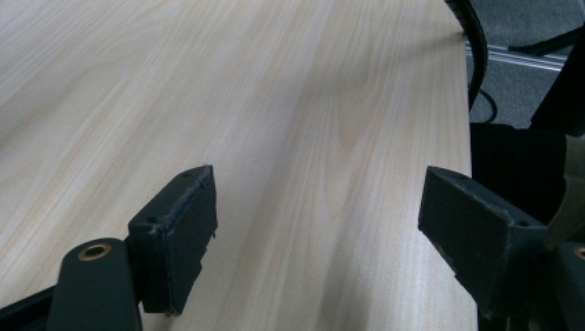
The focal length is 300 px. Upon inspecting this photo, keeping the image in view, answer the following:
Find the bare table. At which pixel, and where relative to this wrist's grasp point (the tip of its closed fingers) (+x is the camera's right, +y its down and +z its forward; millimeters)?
(290, 104), offset (-11, -47, 79)

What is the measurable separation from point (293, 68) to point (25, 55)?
0.197 meters

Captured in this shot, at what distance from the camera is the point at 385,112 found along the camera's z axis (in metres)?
0.189

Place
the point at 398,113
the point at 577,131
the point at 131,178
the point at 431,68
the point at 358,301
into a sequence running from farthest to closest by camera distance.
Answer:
the point at 577,131 > the point at 431,68 > the point at 398,113 > the point at 131,178 > the point at 358,301

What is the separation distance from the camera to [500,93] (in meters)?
1.071

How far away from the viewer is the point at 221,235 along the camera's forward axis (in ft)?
0.487

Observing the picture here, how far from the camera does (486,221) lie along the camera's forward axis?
0.073 m

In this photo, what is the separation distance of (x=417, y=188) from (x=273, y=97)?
10.4cm

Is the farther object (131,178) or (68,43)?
(68,43)

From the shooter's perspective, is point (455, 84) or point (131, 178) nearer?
point (131, 178)

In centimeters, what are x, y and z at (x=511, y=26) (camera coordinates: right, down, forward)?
(93.7, -59.6, 127.3)

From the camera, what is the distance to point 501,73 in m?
1.122

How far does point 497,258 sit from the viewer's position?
0.069 metres

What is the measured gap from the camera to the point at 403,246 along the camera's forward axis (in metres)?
0.146

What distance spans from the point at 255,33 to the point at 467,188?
0.654 feet

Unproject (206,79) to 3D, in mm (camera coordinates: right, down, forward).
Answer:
(-59, -59, 205)

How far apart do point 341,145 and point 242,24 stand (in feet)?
0.446

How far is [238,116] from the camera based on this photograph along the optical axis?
7.38 inches
